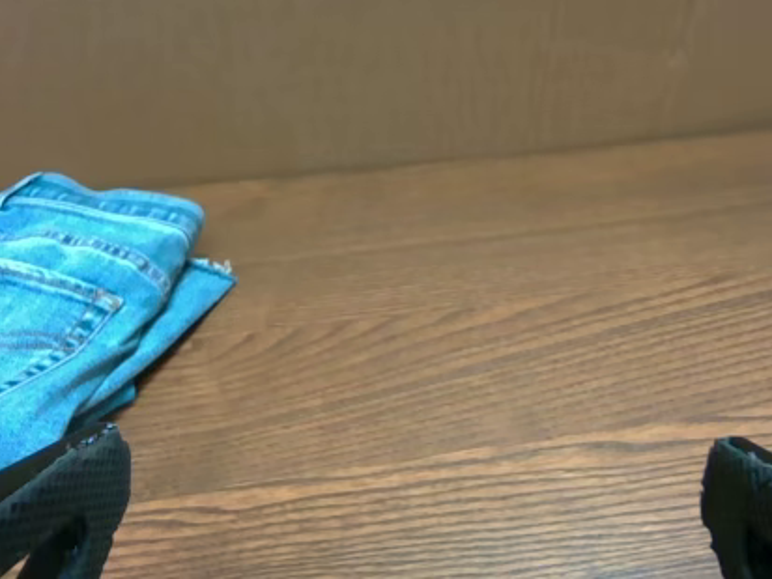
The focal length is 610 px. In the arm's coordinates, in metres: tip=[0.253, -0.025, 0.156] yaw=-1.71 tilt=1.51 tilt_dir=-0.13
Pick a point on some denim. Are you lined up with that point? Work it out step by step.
Denim: at (0, 318)
Where the gripper would land if it went straight down: below the image
Gap right in the image ≈ -0.237 m
Gap up in the image ≈ 0.200 m
Image right, in the arm's axes = (cos(yaw), sin(yaw)) = (cos(-1.71), sin(-1.71)) = (-0.139, -0.990)
Image up, in the arm's axes = (-sin(yaw), cos(yaw)) = (0.990, -0.139)
Move = gap right · image right + gap up · image up = -0.237 · (-0.139, -0.990) + 0.200 · (0.990, -0.139) = (0.231, 0.207) m
Target = tip + move = (0.253, -0.025) + (0.231, 0.207) = (0.484, 0.182) m
Length of the move = √(0.231² + 0.207²) = 0.310 m
Lined up (within 0.02 m)? 0.310 ≥ 0.02, so no
